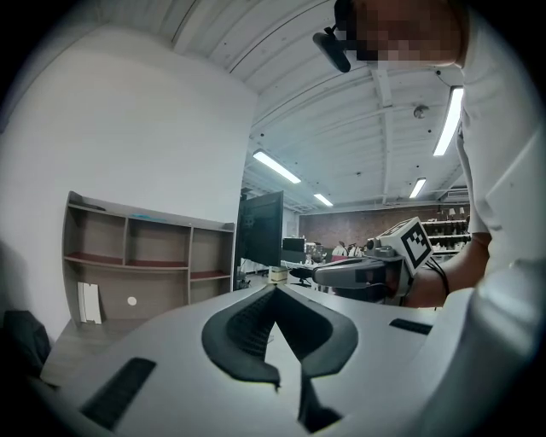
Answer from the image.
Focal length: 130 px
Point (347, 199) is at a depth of 14 feet.
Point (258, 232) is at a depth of 4 feet.
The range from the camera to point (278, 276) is 10 feet.
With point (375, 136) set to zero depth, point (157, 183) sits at -3 feet.
